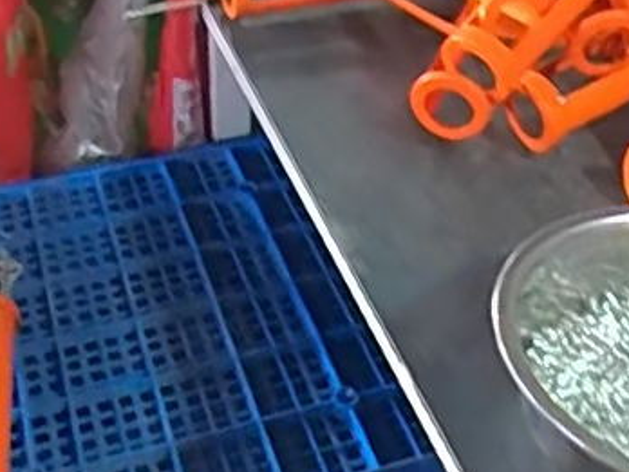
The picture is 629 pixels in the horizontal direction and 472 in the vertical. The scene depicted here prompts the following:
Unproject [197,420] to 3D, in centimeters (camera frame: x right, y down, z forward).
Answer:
(-8.9, 14.0, 77.0)

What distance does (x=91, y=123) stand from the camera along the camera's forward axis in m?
1.082

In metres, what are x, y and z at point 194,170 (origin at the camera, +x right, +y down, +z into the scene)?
(-0.123, -0.066, 1.023)

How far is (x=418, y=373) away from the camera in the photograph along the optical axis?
21.86 inches

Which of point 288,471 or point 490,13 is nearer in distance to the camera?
point 490,13

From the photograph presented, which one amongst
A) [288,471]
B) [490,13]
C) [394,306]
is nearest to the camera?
[394,306]

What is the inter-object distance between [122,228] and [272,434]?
11.35 inches

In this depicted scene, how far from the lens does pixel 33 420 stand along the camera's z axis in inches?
30.68

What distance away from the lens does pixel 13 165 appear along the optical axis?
3.496 feet

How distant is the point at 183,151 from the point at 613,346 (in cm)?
60.7

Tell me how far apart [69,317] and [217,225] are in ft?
0.558

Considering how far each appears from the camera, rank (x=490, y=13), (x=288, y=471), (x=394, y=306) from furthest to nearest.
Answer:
(x=288, y=471) → (x=490, y=13) → (x=394, y=306)

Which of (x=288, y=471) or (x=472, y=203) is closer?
(x=472, y=203)

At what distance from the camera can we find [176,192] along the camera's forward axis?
0.994 metres

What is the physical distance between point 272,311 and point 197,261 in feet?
0.320

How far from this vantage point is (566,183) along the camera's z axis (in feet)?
2.226

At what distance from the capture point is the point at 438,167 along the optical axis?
69.9 centimetres

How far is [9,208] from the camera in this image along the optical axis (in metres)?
0.979

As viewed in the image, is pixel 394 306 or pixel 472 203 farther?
pixel 472 203

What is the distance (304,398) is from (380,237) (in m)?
0.197

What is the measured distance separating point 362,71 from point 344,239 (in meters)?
0.190

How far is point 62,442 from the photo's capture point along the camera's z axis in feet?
2.503

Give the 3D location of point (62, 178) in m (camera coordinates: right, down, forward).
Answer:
(-0.252, -0.058, 0.997)
